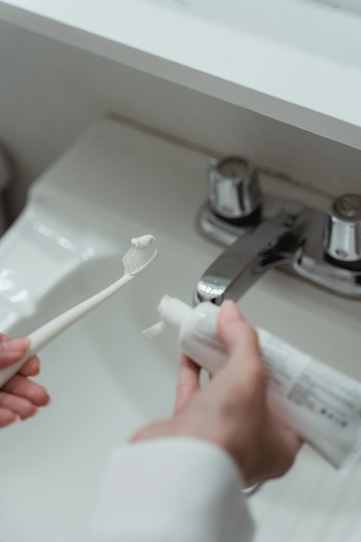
Camera-to-toothbrush bristles range?
A. 1075 mm
B. 496 mm
C. 2327 mm
D. 229 mm
B
How far does the camera sit from the faucet spout?
A. 2169 mm
B. 1070 mm
C. 4397 mm
D. 528 mm
D
I'm trying to figure out if the spot at (274, 354) or the faucet handle located at (235, 190) is closer to the camera. Which?
A. the faucet handle located at (235, 190)
B. the spot at (274, 354)
B
